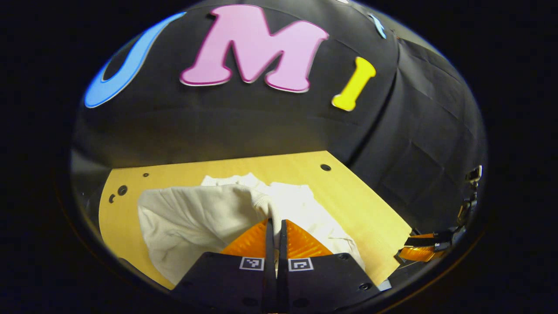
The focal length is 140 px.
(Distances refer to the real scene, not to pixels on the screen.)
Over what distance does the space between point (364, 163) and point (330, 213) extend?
49.1 centimetres

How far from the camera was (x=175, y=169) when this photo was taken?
0.41m

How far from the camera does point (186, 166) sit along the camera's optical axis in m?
0.44

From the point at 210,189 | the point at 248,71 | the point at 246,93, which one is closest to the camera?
the point at 210,189

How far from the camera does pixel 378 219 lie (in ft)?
1.22

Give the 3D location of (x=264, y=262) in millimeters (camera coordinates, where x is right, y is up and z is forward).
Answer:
(-8, -68, 60)

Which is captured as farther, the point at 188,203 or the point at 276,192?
the point at 276,192

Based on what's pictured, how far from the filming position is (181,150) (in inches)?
14.77

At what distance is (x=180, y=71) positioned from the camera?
0.609 ft

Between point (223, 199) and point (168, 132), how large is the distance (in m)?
0.31

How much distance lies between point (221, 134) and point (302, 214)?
14.10 inches

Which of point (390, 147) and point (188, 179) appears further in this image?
point (390, 147)

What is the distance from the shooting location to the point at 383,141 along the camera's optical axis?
619 millimetres

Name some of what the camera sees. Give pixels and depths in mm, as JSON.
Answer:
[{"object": "cream cotton garment", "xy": [187, 222], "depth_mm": 173}, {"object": "light wooden tabletop", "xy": [358, 205], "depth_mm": 422}]

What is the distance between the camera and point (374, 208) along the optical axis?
16.43 inches

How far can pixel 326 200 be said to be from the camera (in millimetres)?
427

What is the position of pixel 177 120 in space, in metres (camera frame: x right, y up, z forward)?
(-0.267, 0.118, 0.286)

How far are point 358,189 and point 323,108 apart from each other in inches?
15.55
